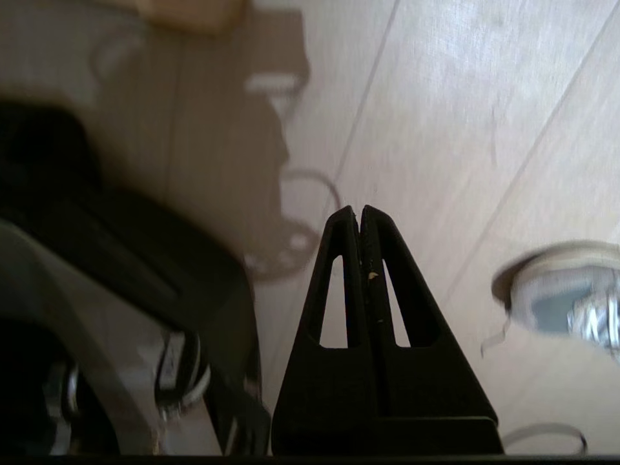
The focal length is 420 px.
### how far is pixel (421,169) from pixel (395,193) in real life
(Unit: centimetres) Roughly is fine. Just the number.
4

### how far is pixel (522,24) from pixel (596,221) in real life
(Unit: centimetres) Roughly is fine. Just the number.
26

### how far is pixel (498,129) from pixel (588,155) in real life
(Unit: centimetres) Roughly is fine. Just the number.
11

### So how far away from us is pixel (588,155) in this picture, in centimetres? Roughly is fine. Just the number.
45

